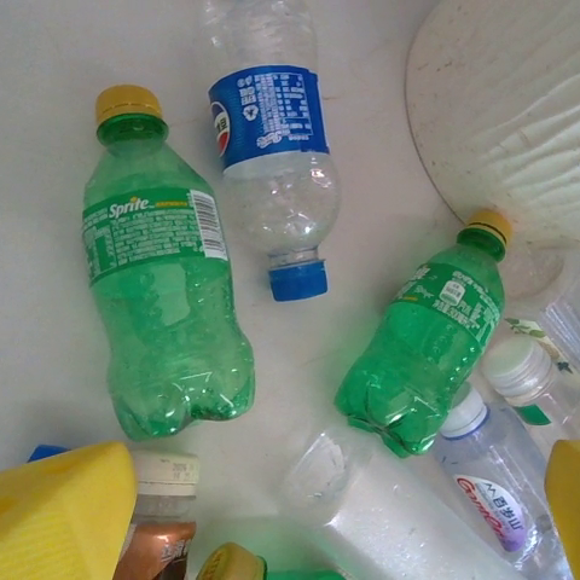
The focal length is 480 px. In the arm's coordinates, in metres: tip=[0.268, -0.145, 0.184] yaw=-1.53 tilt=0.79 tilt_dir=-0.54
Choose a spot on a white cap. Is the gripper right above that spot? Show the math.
White cap: at (166, 474)
Where the gripper would land: (205, 423)
Error right in the image ≈ -0.011 m
Error up in the image ≈ -0.023 m
Image right, in the arm's axes = (cos(yaw), sin(yaw)) = (cos(-1.53), sin(-1.53)) = (0.041, -0.999)
Image up, in the arm's axes = (-sin(yaw), cos(yaw)) = (0.999, 0.041)
Move = error right · image right + error up · image up = -0.011 · (0.041, -0.999) + (-0.023) · (0.999, 0.041) = (-0.023, 0.010) m
Goal = tip + move = (0.268, -0.145) + (-0.023, 0.010) = (0.245, -0.135) m
Distance to move = √((-0.023)² + 0.010²) = 0.025 m
Lined up (within 0.02 m)? 0.025 ≥ 0.02, so no
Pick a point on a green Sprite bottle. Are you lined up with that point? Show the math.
Green Sprite bottle: at (396, 393)
Where the gripper would land: (205, 423)
Error right in the image ≈ 0.094 m
Error up in the image ≈ 0.010 m
Image right, in the arm's axes = (cos(yaw), sin(yaw)) = (cos(-1.53), sin(-1.53)) = (0.041, -0.999)
Image up, in the arm's axes = (-sin(yaw), cos(yaw)) = (0.999, 0.041)
Move = error right · image right + error up · image up = 0.094 · (0.041, -0.999) + 0.010 · (0.999, 0.041) = (0.014, -0.093) m
Goal = tip + move = (0.268, -0.145) + (0.014, -0.093) = (0.282, -0.238) m
Distance to move = √(0.014² + (-0.093)²) = 0.094 m
Lined up (within 0.02 m)? 0.094 ≥ 0.02, so no
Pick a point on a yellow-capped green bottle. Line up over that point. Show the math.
Yellow-capped green bottle: at (157, 259)
Where the gripper would land: (205, 423)
Error right in the image ≈ -0.022 m
Error up in the image ≈ 0.065 m
Image right, in the arm's axes = (cos(yaw), sin(yaw)) = (cos(-1.53), sin(-1.53)) = (0.041, -0.999)
Image up, in the arm's axes = (-sin(yaw), cos(yaw)) = (0.999, 0.041)
Move = error right · image right + error up · image up = -0.022 · (0.041, -0.999) + 0.065 · (0.999, 0.041) = (0.064, 0.025) m
Goal = tip + move = (0.268, -0.145) + (0.064, 0.025) = (0.332, -0.120) m
Distance to move = √(0.064² + 0.025²) = 0.069 m
Already lined up (within 0.02 m)? 0.069 ≥ 0.02, so no
